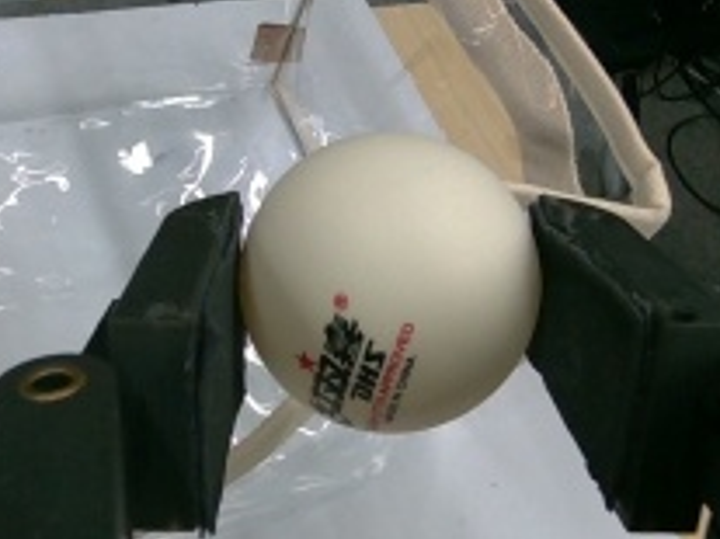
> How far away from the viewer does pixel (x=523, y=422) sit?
39.3 cm.
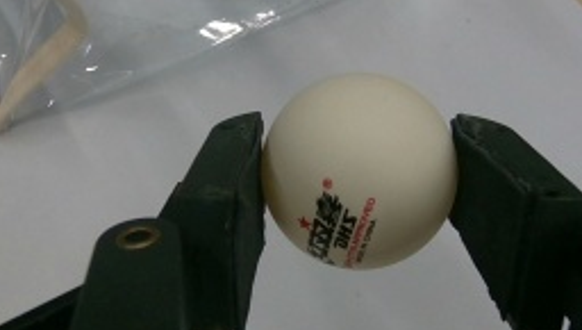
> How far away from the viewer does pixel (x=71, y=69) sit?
23.1 cm.
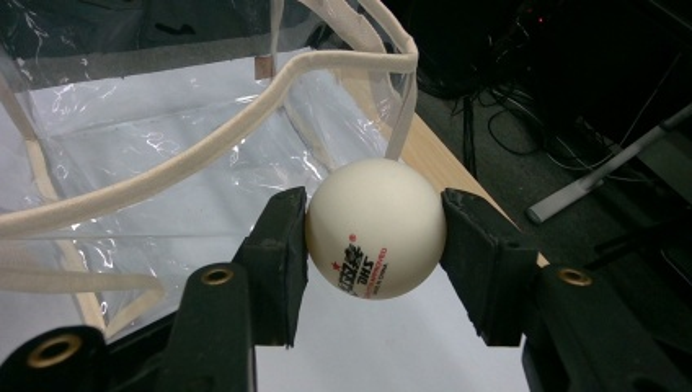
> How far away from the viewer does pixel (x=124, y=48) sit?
34.6 cm.
